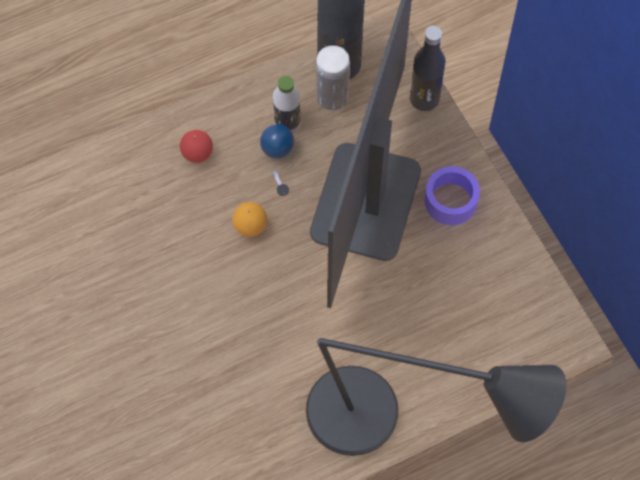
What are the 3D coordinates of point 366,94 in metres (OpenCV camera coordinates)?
(0.091, -0.285, 2.775)

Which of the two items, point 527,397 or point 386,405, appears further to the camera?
point 386,405

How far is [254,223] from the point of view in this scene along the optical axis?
2.599 meters

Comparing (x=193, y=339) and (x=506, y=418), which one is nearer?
(x=506, y=418)

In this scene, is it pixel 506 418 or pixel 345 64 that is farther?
pixel 345 64

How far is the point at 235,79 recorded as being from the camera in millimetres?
2789

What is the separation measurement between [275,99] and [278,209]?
207 millimetres

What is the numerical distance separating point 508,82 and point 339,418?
1.187 metres

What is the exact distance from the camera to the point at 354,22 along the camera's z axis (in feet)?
8.563

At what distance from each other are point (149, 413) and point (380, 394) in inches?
16.13

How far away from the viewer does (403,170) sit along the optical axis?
269.4cm

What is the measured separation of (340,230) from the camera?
2315mm

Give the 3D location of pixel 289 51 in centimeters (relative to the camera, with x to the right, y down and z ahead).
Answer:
(-8.0, -49.6, 371.9)

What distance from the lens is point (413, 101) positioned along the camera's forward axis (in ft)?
9.016

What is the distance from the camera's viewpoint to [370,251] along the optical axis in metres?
2.623

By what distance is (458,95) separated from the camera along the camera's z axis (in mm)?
3664

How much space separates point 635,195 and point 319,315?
793 millimetres
